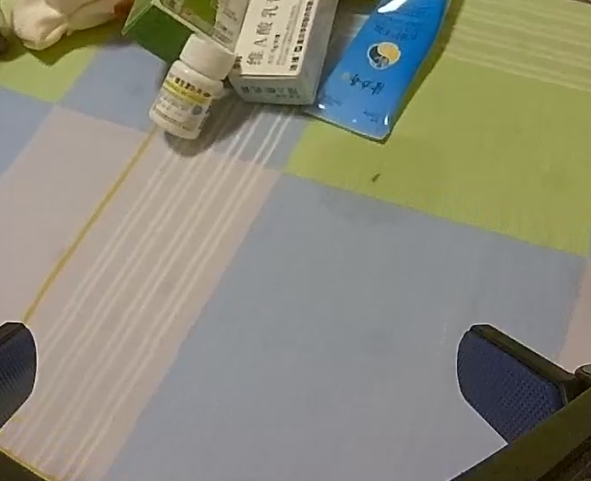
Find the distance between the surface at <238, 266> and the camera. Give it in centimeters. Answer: about 28.7 cm
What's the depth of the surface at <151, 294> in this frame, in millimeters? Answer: about 285 mm
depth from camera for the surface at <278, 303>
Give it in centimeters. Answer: about 27.5 cm
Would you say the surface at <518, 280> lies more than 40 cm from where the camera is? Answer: no
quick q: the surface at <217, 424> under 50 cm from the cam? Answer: yes
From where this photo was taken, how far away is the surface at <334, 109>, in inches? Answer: about 12.7 in
